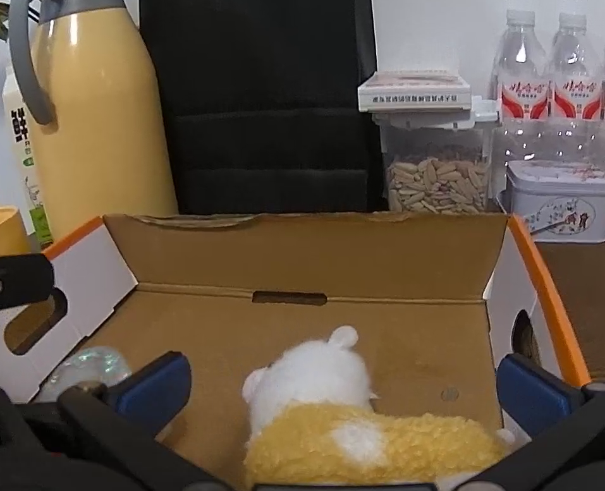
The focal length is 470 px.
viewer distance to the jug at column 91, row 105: 363 millimeters.
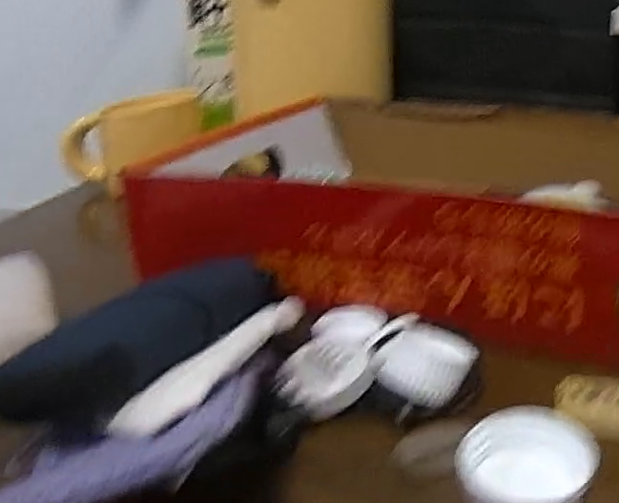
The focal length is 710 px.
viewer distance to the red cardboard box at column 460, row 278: 292 millimeters.
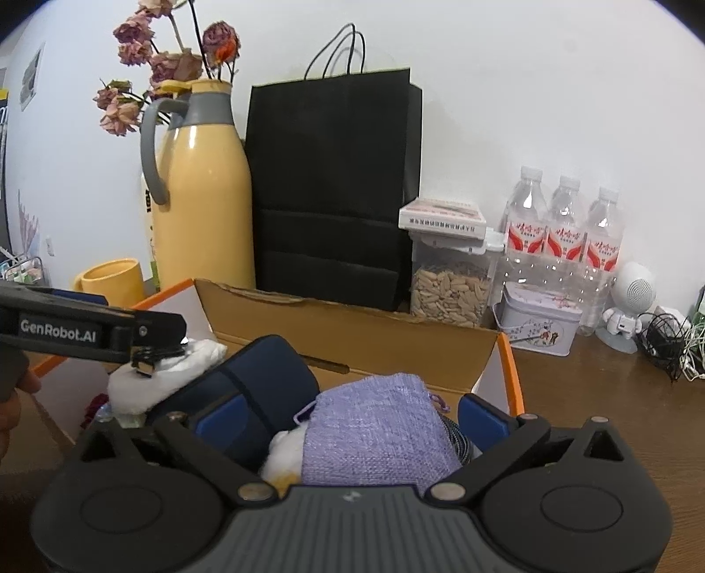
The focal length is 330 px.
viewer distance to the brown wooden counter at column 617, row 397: 278 millimeters.
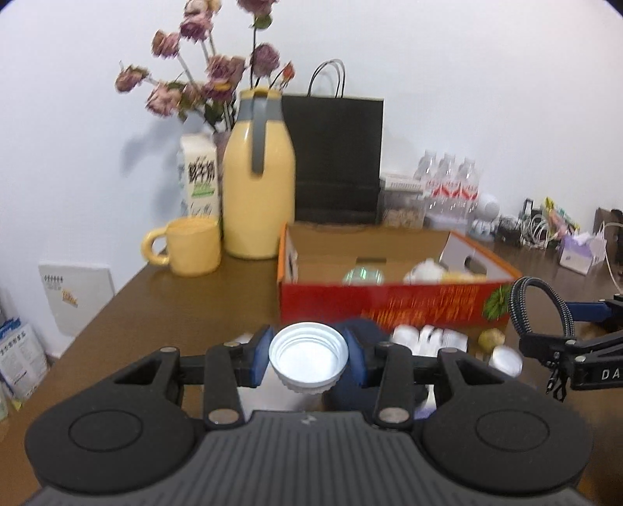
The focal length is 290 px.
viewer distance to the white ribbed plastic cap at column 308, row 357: 124 millimeters.
